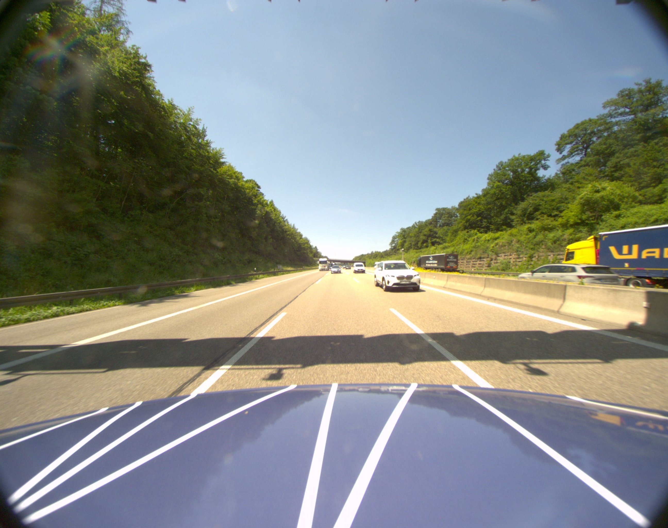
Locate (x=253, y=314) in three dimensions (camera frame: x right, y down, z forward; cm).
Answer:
(-283, 165, 817)

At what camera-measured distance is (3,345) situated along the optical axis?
5.42 meters

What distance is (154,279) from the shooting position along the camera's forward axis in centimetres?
1636

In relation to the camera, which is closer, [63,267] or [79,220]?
[63,267]

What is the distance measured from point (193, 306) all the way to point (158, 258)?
13.1m

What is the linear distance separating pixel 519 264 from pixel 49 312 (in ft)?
163

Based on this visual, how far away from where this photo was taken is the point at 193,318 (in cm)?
780

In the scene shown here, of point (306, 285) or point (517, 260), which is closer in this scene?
point (306, 285)

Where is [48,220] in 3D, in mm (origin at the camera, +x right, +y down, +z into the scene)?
(-17638, -2857, 14440)

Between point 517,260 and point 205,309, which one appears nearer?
point 205,309

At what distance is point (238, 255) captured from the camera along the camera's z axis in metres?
37.9

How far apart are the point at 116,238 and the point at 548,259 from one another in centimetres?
4915

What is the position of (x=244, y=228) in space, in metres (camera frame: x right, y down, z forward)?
(-19.03, -7.98, 49.29)

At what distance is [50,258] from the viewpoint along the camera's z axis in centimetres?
1217

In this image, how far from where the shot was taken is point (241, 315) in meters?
8.09

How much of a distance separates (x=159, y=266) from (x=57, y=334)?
45.9 feet

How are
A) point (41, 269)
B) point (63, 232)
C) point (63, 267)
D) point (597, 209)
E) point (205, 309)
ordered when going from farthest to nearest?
point (597, 209)
point (63, 232)
point (63, 267)
point (41, 269)
point (205, 309)

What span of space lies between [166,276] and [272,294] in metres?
10.1

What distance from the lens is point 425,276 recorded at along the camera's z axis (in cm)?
1695

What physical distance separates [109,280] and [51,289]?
2.60m

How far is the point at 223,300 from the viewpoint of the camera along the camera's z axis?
11.5 m

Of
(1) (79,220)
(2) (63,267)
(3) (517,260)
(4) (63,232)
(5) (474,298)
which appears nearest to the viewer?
(5) (474,298)

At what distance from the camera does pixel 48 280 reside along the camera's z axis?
35.9 feet
